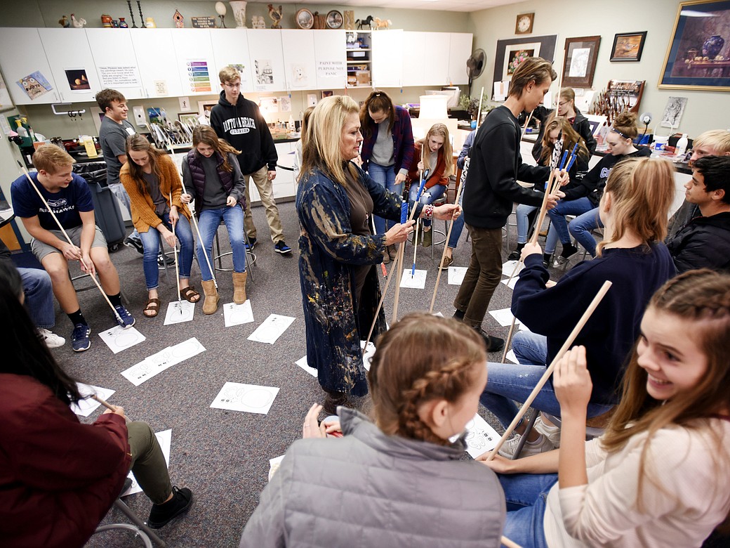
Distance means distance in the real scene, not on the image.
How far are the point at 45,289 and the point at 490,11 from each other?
708cm

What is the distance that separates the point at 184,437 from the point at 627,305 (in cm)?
206

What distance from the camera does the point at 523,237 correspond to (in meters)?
3.72

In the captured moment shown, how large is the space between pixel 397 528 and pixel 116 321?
303cm

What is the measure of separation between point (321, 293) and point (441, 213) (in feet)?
2.69

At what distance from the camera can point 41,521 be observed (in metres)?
0.96

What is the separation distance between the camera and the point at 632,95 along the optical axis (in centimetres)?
452

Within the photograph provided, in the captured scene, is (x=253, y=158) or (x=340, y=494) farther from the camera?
(x=253, y=158)

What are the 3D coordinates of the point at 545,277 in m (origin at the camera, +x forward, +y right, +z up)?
(1.47, 0.69, -0.01)

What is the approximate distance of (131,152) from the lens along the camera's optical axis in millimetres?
2916

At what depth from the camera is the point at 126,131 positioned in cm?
355

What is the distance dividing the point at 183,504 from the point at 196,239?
2842 mm

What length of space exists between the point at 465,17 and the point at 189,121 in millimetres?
4989

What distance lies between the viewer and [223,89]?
357cm

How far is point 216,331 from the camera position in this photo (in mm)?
2843

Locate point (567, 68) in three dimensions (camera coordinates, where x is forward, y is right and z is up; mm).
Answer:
(5343, 2830, 2867)

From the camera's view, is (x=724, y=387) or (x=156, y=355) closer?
(x=724, y=387)

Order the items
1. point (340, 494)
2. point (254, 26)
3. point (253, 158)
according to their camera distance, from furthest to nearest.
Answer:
point (254, 26) > point (253, 158) > point (340, 494)

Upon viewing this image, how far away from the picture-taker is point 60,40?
423 centimetres

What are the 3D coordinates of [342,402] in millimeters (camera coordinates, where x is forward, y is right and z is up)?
(2088, -122, -692)

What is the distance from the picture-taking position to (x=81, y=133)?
16.0 ft

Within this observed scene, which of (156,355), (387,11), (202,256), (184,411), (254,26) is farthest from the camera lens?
(387,11)

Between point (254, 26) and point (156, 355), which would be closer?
point (156, 355)
